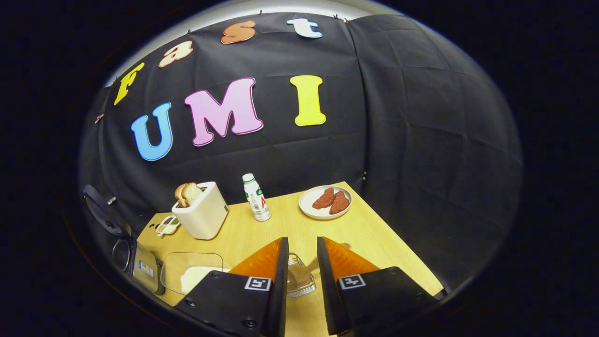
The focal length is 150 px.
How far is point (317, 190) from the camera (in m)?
0.65
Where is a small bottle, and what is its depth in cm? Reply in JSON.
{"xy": [257, 197], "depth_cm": 48.5}
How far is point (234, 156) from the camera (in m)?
0.66
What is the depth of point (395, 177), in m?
0.68
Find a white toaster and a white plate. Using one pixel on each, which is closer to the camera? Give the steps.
White toaster: at (201, 213), depth: about 40.1 cm
White plate: at (308, 206), depth: about 56.7 cm
Compare the depths: 40.1 < 56.7
Closer to the camera: white toaster
